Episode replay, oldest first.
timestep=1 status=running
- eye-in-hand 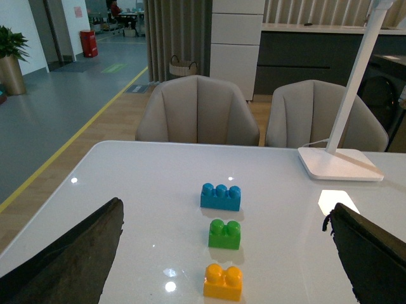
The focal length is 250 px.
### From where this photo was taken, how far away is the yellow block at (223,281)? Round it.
40 cm

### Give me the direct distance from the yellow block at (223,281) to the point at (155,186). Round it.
35 cm

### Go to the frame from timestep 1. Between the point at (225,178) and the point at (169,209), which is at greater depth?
the point at (225,178)

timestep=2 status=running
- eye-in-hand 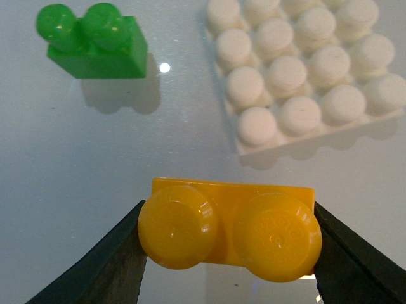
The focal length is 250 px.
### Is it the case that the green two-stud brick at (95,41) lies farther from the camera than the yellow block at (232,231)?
yes

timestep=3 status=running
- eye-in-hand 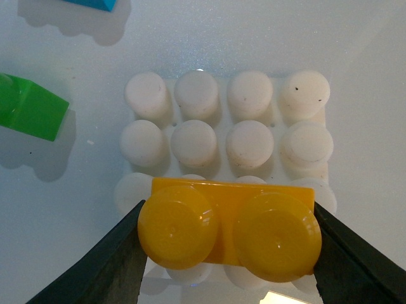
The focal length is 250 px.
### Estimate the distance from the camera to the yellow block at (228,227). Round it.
9 cm

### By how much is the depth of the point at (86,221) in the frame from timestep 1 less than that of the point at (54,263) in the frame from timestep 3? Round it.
9 cm

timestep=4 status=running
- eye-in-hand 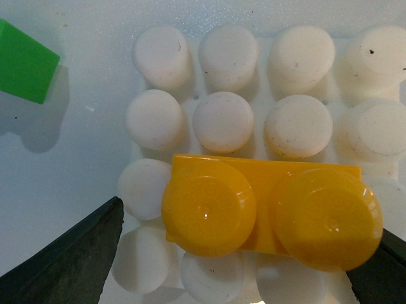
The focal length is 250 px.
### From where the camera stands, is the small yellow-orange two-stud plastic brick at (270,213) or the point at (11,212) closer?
the small yellow-orange two-stud plastic brick at (270,213)

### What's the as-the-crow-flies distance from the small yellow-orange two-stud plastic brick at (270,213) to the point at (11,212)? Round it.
15 cm

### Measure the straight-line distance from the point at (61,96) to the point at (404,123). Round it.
17 cm

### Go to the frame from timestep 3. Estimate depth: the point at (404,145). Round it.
16 cm

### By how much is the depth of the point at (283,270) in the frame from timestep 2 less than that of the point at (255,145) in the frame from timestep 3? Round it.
7 cm

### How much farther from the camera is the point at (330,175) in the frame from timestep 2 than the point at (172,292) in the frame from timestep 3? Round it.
4 cm

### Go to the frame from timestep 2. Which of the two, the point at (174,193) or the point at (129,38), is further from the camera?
the point at (129,38)

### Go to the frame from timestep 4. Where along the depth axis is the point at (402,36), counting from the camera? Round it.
10 cm

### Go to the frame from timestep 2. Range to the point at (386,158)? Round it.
19 cm

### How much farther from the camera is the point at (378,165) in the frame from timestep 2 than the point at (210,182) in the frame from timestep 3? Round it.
10 cm

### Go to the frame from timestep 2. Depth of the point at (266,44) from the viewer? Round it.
18 cm

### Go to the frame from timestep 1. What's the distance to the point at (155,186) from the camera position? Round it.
69 cm

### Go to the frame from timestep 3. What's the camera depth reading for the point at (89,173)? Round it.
18 cm

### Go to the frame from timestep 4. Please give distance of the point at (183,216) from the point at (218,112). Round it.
5 cm

